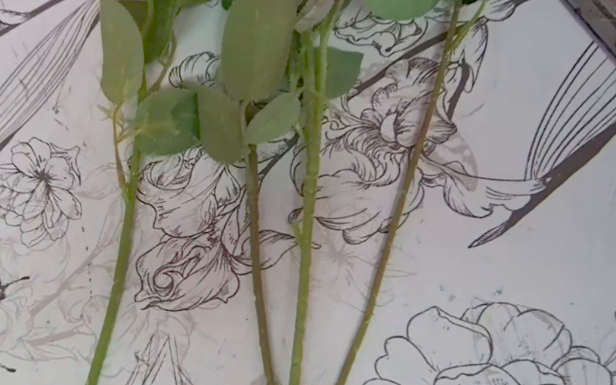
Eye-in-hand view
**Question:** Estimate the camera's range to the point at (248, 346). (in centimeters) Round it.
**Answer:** Approximately 24 cm.

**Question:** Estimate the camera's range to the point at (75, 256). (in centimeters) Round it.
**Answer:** Approximately 25 cm.

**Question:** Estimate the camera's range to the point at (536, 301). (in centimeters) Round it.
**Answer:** Approximately 26 cm.

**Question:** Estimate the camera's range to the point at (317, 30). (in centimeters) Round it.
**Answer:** Approximately 28 cm.

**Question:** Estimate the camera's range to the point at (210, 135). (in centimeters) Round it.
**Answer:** Approximately 27 cm.

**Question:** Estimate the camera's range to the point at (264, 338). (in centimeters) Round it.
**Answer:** Approximately 24 cm.

